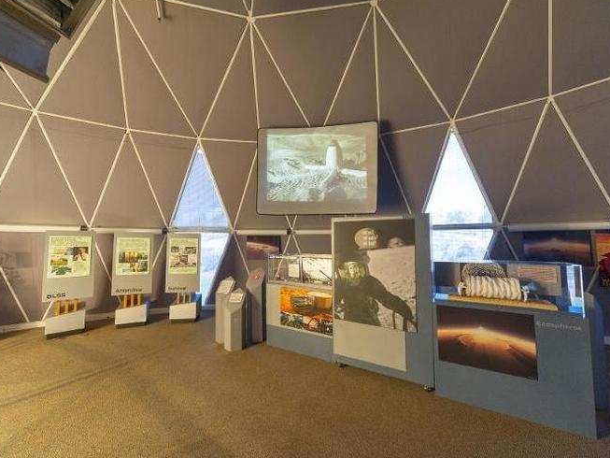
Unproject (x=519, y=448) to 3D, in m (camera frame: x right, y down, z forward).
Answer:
(1.86, 1.90, 2.66)

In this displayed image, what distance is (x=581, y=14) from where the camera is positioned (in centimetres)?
428

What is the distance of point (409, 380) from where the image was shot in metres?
3.79

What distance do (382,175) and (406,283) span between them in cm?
385

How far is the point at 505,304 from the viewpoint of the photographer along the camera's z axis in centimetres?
316

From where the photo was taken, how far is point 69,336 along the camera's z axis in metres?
5.77

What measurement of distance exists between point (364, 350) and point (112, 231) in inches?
242

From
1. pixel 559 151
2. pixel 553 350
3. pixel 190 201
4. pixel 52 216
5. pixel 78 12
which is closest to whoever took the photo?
pixel 78 12

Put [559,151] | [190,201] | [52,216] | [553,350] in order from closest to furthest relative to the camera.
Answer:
[553,350] < [559,151] < [52,216] < [190,201]

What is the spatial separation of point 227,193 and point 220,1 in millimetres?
4108

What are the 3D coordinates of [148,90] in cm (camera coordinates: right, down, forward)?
(-338, -300, 635)

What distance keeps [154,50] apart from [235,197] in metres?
3.62

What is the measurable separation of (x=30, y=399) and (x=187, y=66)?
6.19m

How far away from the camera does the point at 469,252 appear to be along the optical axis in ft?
21.6

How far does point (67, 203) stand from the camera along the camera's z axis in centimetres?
641

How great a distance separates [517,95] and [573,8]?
1303 mm

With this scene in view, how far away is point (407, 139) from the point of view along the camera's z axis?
6.64 m

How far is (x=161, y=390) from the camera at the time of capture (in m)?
3.68

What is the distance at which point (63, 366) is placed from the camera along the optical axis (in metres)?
4.38

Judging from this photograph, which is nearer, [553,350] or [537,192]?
[553,350]

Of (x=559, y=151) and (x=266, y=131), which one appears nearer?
(x=559, y=151)

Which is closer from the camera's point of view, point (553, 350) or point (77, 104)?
point (553, 350)

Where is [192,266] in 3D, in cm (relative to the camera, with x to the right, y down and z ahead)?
(-262, 88, 693)
